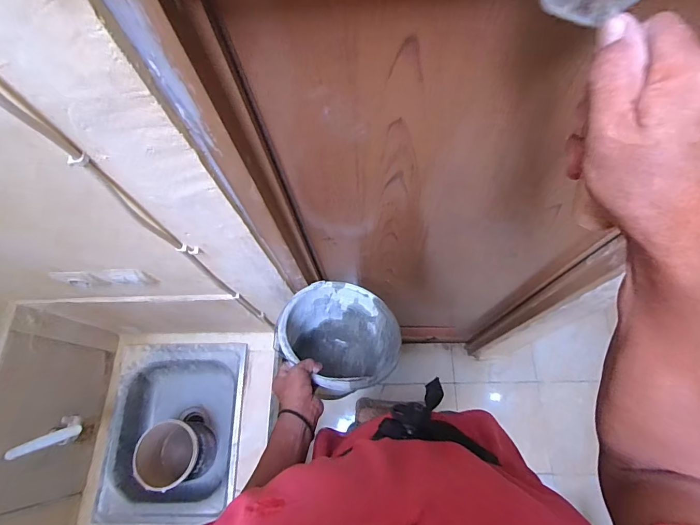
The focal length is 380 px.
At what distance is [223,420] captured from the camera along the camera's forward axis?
4.184 ft

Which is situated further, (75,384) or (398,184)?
(75,384)

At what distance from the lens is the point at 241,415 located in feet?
3.710

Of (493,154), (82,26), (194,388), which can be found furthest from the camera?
(194,388)

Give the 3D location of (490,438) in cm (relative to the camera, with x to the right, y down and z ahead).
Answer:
(18.8, 23.6, 51.4)

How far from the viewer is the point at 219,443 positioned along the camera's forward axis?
122.2 centimetres

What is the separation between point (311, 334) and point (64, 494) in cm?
81.1

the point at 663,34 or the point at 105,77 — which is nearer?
the point at 663,34

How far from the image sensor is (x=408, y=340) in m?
1.885

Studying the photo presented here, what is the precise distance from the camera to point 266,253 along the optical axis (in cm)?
67.4

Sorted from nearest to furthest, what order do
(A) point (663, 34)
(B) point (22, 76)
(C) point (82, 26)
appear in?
(A) point (663, 34), (C) point (82, 26), (B) point (22, 76)

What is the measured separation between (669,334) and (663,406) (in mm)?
63

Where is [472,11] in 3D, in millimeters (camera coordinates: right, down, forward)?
(103, -212, 323)

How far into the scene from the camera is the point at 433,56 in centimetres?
36.4

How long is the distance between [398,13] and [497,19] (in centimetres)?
8.5

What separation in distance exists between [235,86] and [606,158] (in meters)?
0.326

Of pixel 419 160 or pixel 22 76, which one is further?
pixel 419 160

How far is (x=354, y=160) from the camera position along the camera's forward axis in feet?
1.706

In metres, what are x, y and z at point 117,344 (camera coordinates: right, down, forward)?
(-0.722, 0.254, 1.189)

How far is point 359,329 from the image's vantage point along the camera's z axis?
0.894 metres

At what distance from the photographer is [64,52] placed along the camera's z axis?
28.8 cm

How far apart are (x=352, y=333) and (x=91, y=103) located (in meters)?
0.690

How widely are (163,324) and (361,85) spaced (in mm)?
1064
